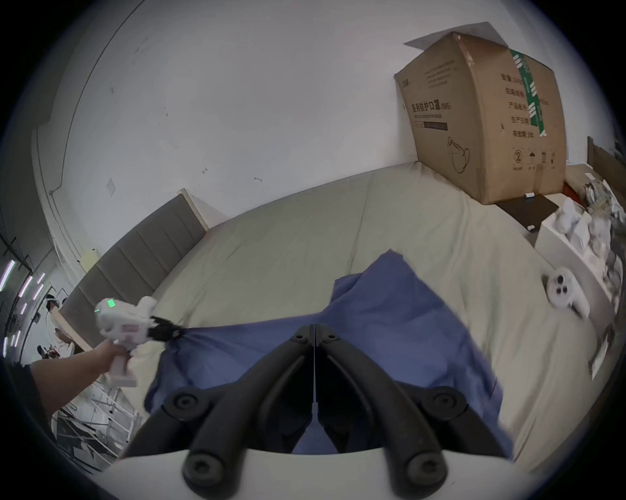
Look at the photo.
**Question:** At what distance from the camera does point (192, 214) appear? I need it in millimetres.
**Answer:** 1147 millimetres.

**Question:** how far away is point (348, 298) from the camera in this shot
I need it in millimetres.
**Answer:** 309 millimetres from the camera.

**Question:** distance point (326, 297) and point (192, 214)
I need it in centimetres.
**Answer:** approx 125.6 centimetres

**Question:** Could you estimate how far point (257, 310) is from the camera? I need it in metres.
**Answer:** It's about 0.385 metres away.

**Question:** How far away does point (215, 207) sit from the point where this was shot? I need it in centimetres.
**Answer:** Around 119.0 centimetres.

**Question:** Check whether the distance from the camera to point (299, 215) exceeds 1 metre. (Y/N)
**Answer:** N.

